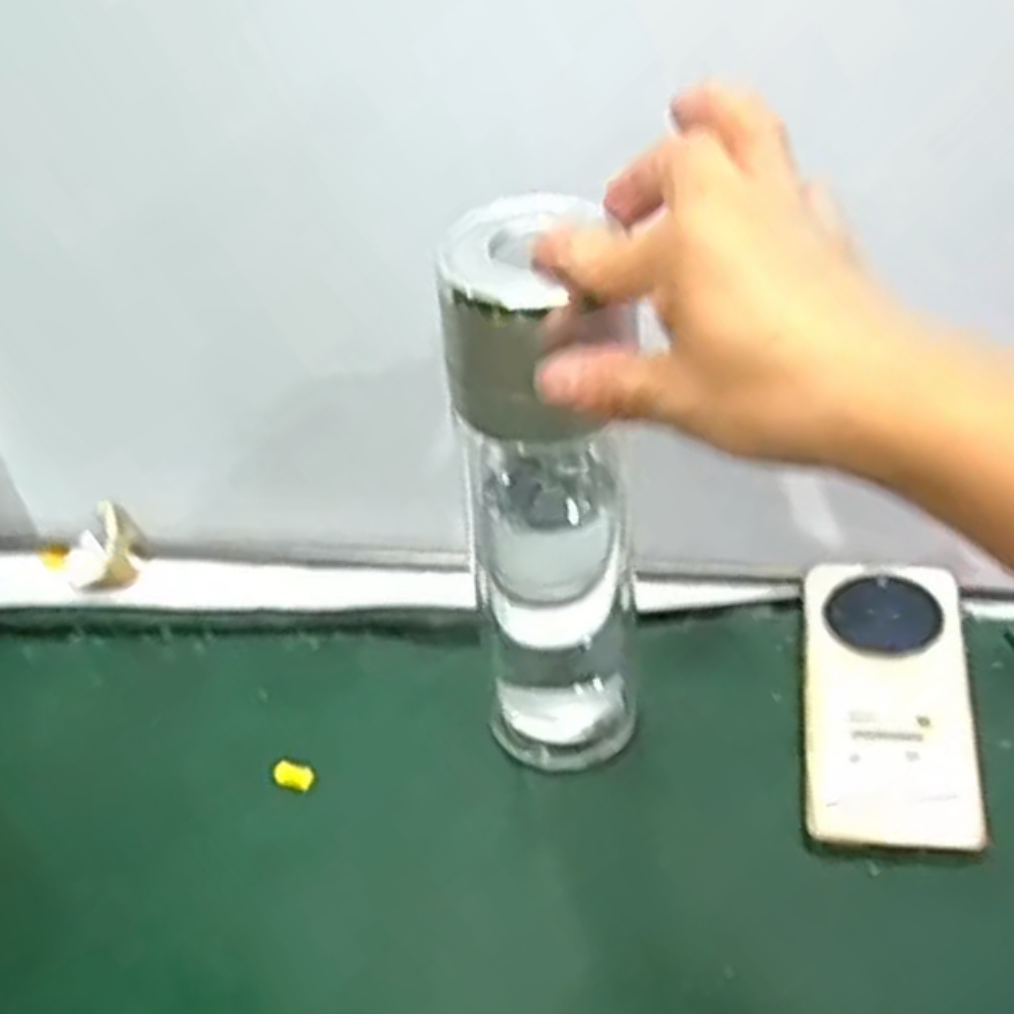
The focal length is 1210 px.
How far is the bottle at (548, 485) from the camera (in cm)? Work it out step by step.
Endpoints: (526, 195), (578, 772)
Actual size: about 23.6 cm
Apparent size = sqrt((578 - 526)^2 + (772 - 195)^2) = 579 px
Distance from the camera = focal length * actual size / apparent size = 1210 * 23.6 / 579 = 49.3 cm
